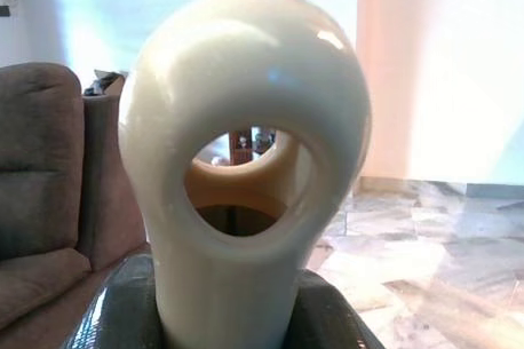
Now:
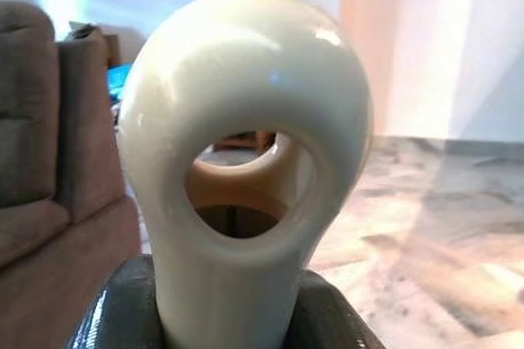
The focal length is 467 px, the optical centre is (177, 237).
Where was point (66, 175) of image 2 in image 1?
[89, 224]
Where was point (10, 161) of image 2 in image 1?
[35, 212]
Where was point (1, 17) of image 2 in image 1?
[31, 78]
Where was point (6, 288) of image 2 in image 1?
[27, 336]
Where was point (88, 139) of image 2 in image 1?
[110, 189]
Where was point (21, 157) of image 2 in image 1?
[45, 208]
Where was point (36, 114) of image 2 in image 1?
[61, 167]
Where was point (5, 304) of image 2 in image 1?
out of view
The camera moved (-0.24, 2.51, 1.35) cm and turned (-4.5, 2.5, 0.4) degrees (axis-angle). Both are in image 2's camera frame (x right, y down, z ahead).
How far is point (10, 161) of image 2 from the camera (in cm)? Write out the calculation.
In image 1: (35, 212)
Lens distortion: small
Without the rotation = (35, 212) rotated by (4.5, -2.5, -0.4) degrees = (11, 175)
Parallax in y = 175 - 161 = 14 px
Pixels from centre = 175 - 237 = -62 px
Depth = (focal length * move down - pixels from centre * move ahead) / parallax = (467 * 2.51 - (-62) * 1.35) / 14 = (1172.17 - (-83.7)) / 14 = 1255.87 / 14 = 89.7 cm
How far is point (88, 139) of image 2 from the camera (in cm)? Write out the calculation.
In image 1: (110, 189)
Lens distortion: small
Without the rotation = (110, 189) rotated by (4.5, -2.5, -0.4) degrees = (88, 152)
Parallax in y = 152 - 139 = 13 px
Pixels from centre = 152 - 237 = -85 px
Depth = (focal length * move down - pixels from centre * move ahead) / parallax = (467 * 2.51 - (-85) * 1.35) / 13 = (1172.17 - (-114.75)) / 13 = 1286.92 / 13 = 99.0 cm
